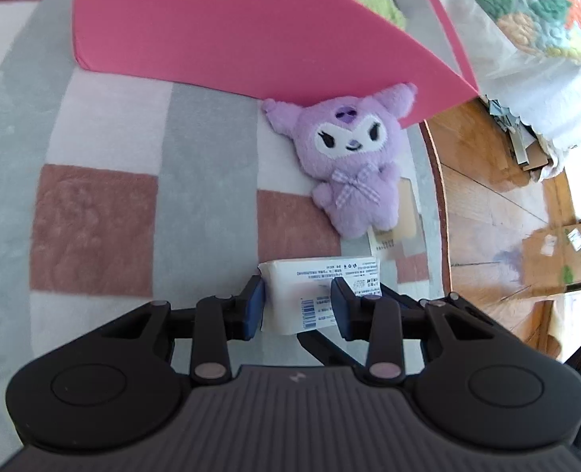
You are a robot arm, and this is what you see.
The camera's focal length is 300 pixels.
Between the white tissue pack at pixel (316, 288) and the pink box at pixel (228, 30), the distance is 5.7in.
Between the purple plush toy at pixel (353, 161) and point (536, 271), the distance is 32.9in.
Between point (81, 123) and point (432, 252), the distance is 12.8in.
